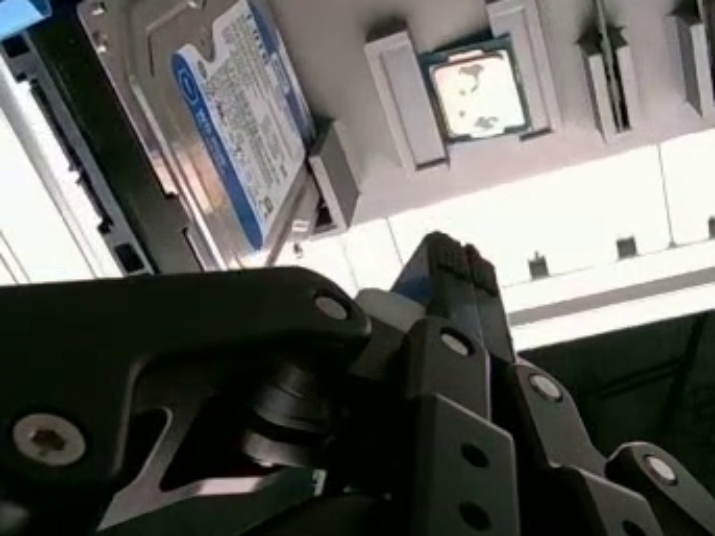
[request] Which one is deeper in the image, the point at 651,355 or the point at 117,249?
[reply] The point at 651,355
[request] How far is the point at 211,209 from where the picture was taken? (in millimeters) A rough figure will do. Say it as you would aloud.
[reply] Two hundred twenty-one millimetres
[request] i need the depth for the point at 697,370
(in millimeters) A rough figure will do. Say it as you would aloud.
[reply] One thousand three hundred twenty-five millimetres
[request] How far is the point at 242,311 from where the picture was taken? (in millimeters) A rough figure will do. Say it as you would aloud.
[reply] One hundred four millimetres
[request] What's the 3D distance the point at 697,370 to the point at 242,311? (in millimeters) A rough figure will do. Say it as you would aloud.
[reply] One thousand three hundred fifty-nine millimetres
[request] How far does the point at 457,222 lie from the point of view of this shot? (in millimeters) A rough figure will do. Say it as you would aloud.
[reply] Three hundred seventy millimetres
